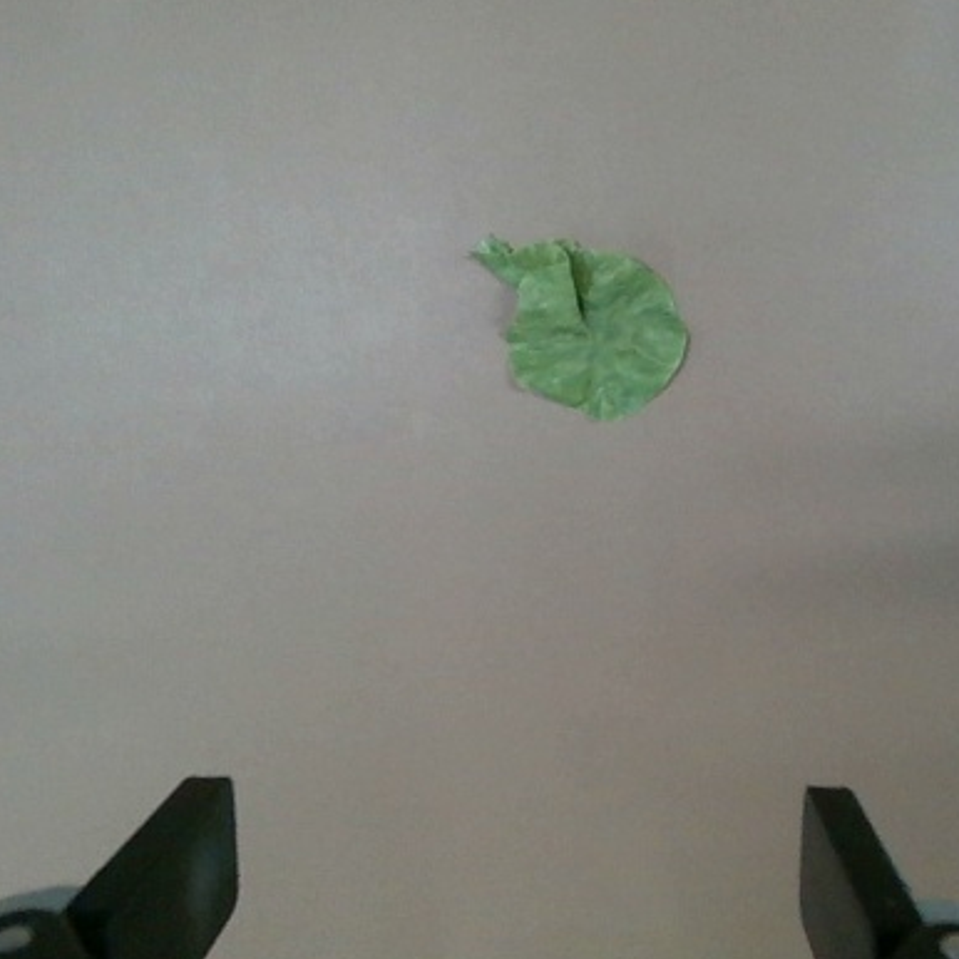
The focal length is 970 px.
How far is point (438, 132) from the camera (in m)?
0.62
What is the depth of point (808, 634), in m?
0.65
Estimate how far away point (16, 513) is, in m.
0.66
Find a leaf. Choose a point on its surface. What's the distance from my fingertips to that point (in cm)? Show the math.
Where the fingertips would meet: pixel (521, 834), depth ≈ 16.4 cm
Leaf: pixel (590, 331), depth ≈ 62.3 cm
Ahead = object depth − fingertip depth = 62.3 − 16.4 = 45.9 cm
Right of the fingertips ≈ 1.6 cm
Down from the fingertips ≈ -15.2 cm
Distance = √(ahead² + right² + down²) = √(45.9² + 1.6² + (-15.2)²) = 48.4 cm
